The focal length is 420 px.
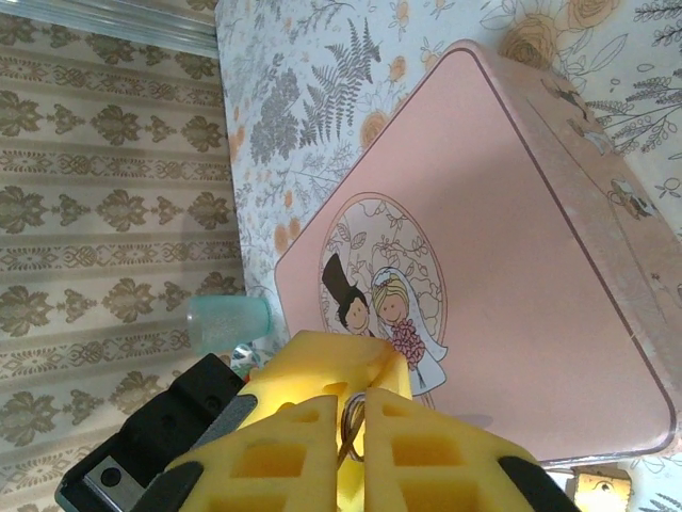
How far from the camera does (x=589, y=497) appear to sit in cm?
21.8

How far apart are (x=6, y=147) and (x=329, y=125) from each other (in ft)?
1.60

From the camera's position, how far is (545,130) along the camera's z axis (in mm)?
168

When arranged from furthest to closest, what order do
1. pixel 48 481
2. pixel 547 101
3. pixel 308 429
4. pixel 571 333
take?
pixel 48 481, pixel 547 101, pixel 571 333, pixel 308 429

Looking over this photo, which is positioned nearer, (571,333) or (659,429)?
(659,429)

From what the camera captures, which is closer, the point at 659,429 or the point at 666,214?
the point at 659,429

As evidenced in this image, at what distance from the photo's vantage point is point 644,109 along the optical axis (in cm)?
19.9

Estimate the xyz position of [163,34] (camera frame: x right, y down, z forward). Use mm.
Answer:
(-315, -385, 719)

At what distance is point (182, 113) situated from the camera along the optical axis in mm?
730

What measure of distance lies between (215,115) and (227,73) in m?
0.11

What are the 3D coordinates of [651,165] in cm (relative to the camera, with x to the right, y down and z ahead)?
(14.8, -4.3, 19.8)

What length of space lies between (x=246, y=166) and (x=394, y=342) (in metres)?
0.46

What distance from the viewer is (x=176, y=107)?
726mm

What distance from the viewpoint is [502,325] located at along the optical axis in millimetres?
173

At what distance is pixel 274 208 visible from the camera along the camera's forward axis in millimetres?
546

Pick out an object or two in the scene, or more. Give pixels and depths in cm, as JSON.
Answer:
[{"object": "pink tin", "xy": [512, 267], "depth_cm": 16.8}, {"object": "padlock", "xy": [602, 485], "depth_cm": 21.3}]

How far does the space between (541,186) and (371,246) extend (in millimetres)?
108

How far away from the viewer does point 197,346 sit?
1.756ft
